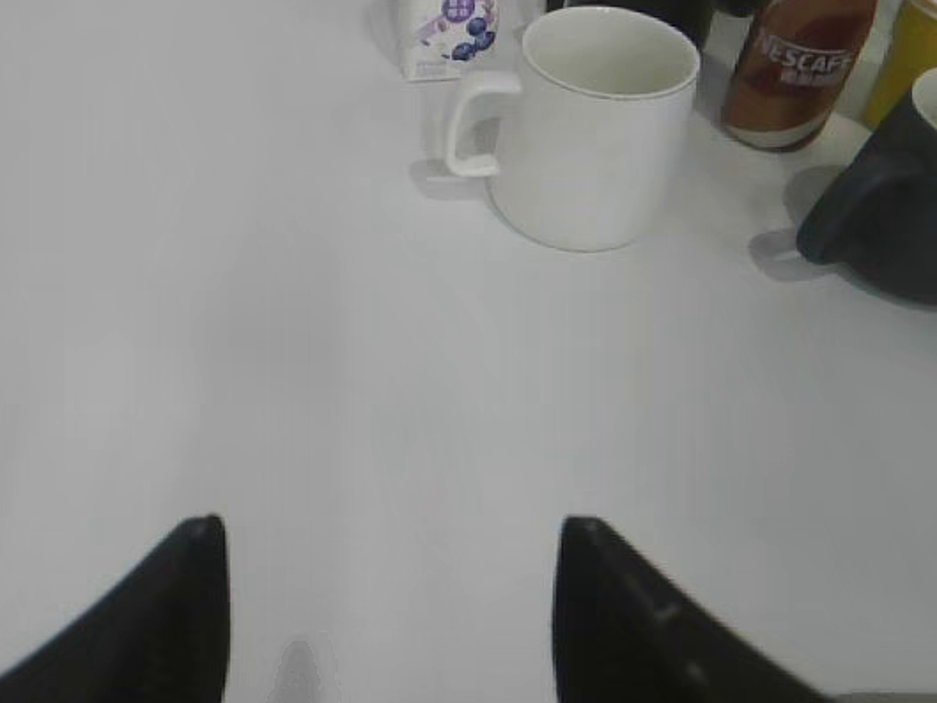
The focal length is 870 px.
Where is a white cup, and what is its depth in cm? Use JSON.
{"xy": [608, 179], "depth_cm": 40.5}
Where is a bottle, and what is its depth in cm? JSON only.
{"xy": [808, 34], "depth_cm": 44.8}
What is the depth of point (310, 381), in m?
0.376
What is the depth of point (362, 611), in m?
0.307
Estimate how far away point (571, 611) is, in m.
0.109
